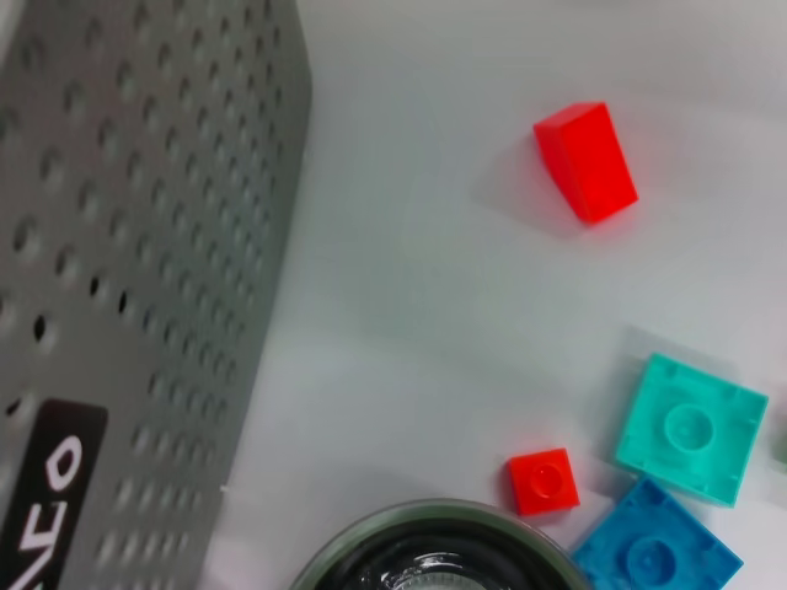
What gripper opening do I need for the small red block at (545, 488), in m? Use a full sentence.
The breadth of the small red block at (545, 488) is about 0.015 m.
